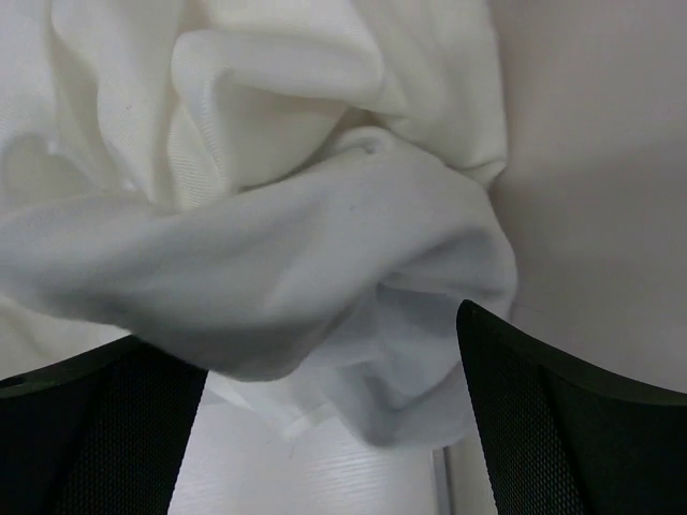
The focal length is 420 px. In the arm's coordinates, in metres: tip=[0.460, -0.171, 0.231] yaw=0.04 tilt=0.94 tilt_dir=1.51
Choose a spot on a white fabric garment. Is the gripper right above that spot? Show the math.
White fabric garment: pixel (148, 112)
Spot straight below the gripper: (336, 308)
Gap right in the picture ≈ -0.063 m
Gap up in the picture ≈ 0.066 m
Picture right, in the arm's axes = (cos(yaw), sin(yaw)) = (cos(0.04), sin(0.04)) = (0.999, 0.040)
Picture up, in the arm's axes = (-sin(yaw), cos(yaw)) = (-0.040, 0.999)
Move = gap right · picture right + gap up · picture up = -0.063 · (0.999, 0.040) + 0.066 · (-0.040, 0.999) = (-0.066, 0.063) m
Target = tip + move = (0.460, -0.171) + (-0.066, 0.063) = (0.394, -0.108) m
Distance to move = √((-0.066)² + 0.063²) = 0.091 m
Lined up (within 0.02 m)? 0.091 ≥ 0.02, so no
